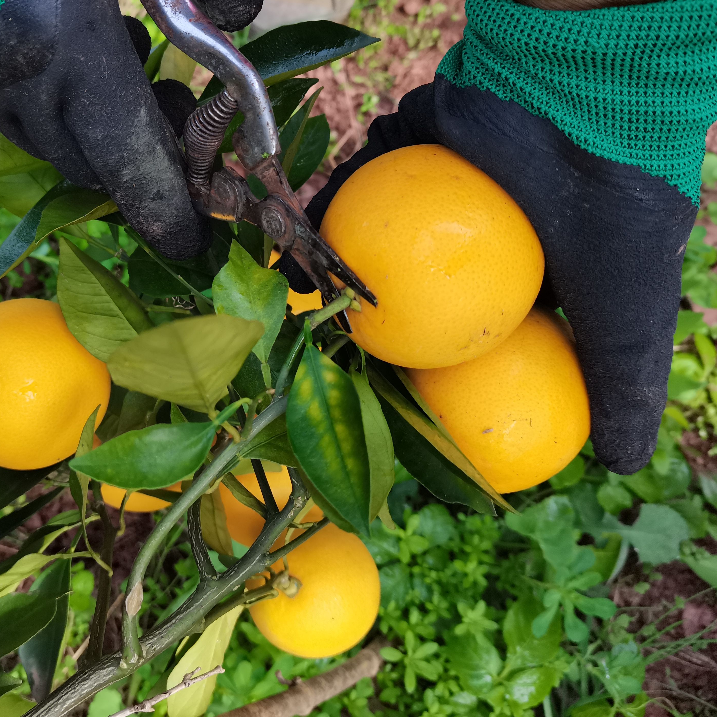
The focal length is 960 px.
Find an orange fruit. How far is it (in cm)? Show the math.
Pixel: (433, 256)
Opposite edges: (379, 157), (485, 352)
Size in pixels = sqrt((485 - 379)^2 + (352 - 157)^2) = 222 px
True size: about 6.5 cm
Depth = focal length * true size / size in pixels = 960 * 6.5 / 222 = 28.1 cm
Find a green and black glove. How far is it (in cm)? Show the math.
Pixel: (588, 167)
Opposite edges: (564, 12), (634, 471)
Size in pixels = sqrt((634 - 564)^2 + (471 - 12)^2) = 464 px
True size: about 15.6 cm
Depth = focal length * true size / size in pixels = 960 * 15.6 / 464 = 32.3 cm
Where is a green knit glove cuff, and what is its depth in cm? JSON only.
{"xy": [613, 71], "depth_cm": 31.1}
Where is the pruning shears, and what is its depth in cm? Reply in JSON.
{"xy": [247, 139], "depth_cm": 29.7}
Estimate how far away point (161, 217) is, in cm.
31.5
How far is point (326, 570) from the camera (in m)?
0.352
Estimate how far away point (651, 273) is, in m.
0.334
